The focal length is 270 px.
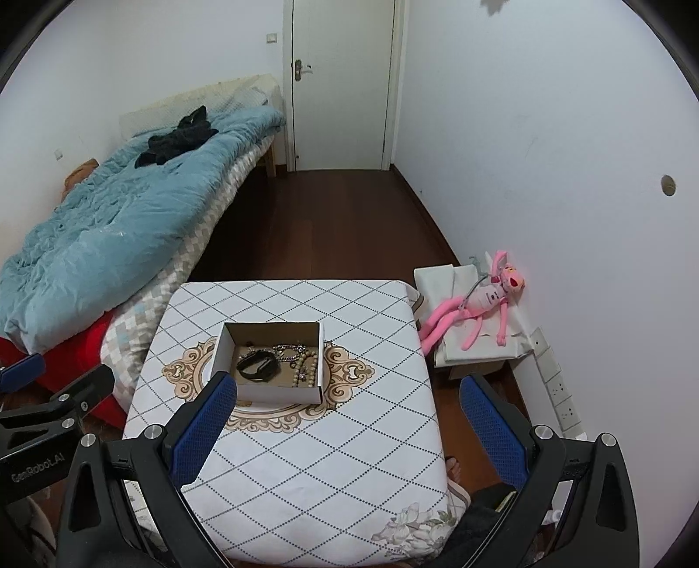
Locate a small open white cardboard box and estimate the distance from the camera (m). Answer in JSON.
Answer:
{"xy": [279, 396], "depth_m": 0.380}

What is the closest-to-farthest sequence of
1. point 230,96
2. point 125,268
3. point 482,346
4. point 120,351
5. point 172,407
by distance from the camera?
1. point 172,407
2. point 120,351
3. point 125,268
4. point 482,346
5. point 230,96

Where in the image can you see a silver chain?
(289, 350)

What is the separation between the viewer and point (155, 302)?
1.758 feet

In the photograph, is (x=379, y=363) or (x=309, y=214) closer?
(x=379, y=363)

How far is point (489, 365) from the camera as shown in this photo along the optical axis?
0.80m

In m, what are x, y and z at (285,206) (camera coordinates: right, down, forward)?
(-0.411, -0.604, 1.707)

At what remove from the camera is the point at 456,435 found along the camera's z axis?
29.64 inches

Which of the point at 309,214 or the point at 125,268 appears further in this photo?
the point at 309,214

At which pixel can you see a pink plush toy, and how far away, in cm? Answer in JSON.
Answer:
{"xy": [481, 301], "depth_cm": 82.6}

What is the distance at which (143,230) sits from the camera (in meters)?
0.52

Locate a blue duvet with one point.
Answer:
(110,218)

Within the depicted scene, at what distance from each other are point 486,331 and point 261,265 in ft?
3.44

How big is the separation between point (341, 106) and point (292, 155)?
591 millimetres

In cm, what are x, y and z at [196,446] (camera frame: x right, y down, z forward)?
(-4.9, 4.9, 6.8)

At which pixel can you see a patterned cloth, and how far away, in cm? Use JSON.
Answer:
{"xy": [332, 454], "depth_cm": 35.2}

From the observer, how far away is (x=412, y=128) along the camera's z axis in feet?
5.17

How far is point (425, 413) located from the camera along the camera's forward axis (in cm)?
39.9

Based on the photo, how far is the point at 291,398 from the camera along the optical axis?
0.39 metres

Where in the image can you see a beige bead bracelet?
(305, 370)

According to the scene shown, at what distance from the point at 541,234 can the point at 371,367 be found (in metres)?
0.65

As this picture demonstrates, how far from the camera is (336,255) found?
1363 mm

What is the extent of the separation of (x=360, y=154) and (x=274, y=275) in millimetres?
1490
